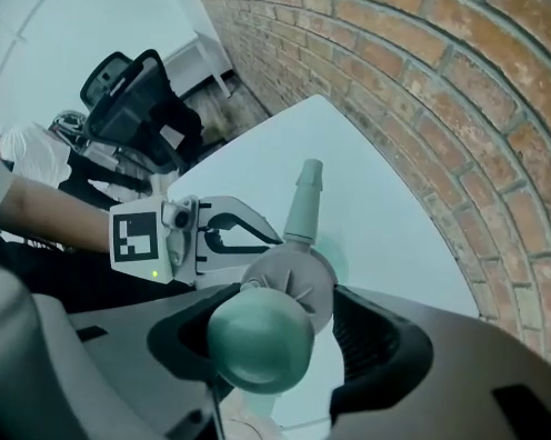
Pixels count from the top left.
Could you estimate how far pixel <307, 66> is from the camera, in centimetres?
39 cm or so.
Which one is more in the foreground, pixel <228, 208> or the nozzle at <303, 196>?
That would be the nozzle at <303, 196>.
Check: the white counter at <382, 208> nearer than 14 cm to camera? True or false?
False
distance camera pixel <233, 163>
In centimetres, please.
Approximately 46 cm.
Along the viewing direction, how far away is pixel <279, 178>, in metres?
About 0.42 m from the camera.
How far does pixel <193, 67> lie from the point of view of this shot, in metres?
Looks like 1.42 m.
